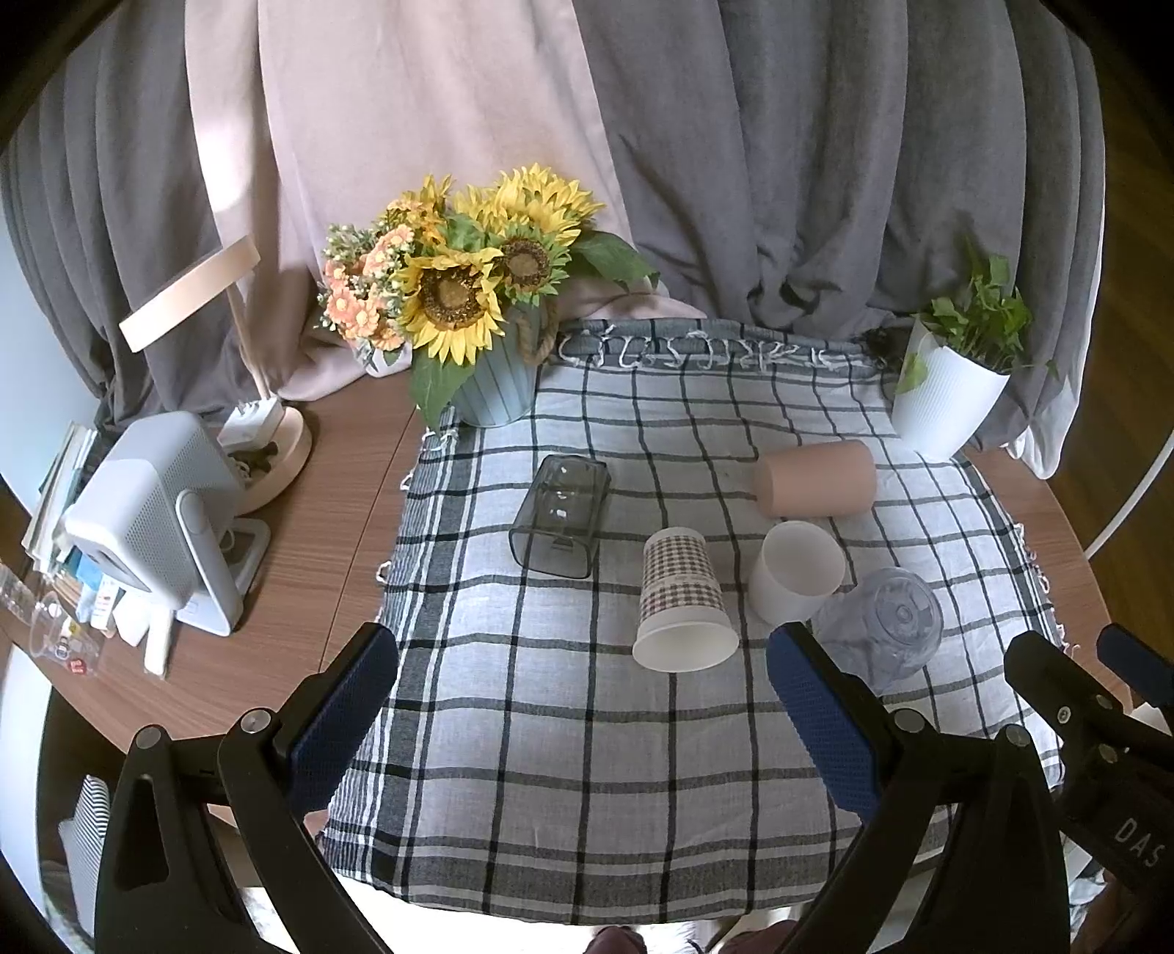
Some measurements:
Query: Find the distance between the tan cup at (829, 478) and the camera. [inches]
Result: about 14.5 inches
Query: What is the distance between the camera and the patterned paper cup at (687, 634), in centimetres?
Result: about 28.9 centimetres
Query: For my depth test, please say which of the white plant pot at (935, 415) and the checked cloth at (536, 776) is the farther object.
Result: the white plant pot
